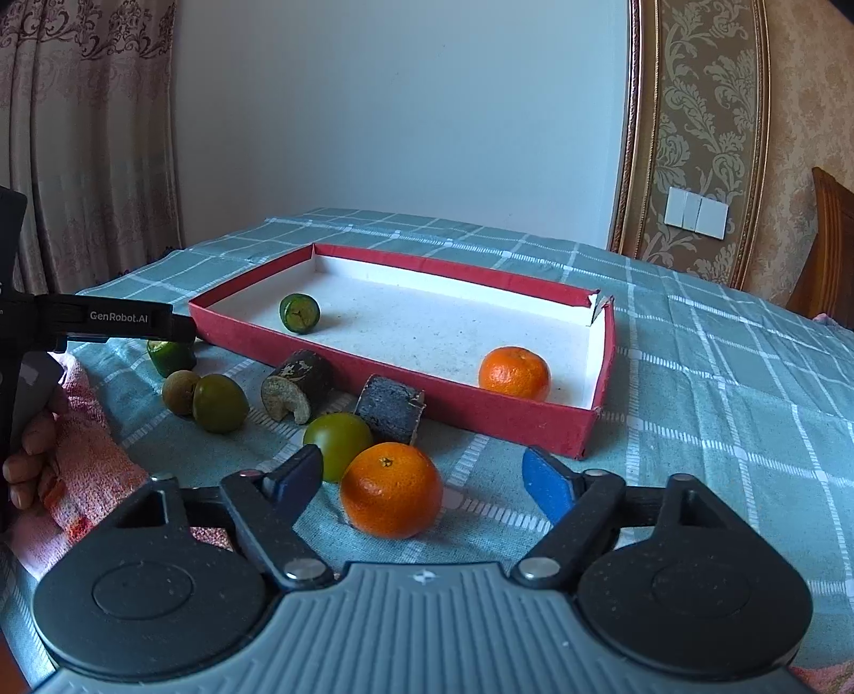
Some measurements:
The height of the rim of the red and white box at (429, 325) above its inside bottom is 3 centimeters.
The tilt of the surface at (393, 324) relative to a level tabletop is 1°.
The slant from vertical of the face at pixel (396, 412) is 56°.
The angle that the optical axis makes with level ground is 30°.
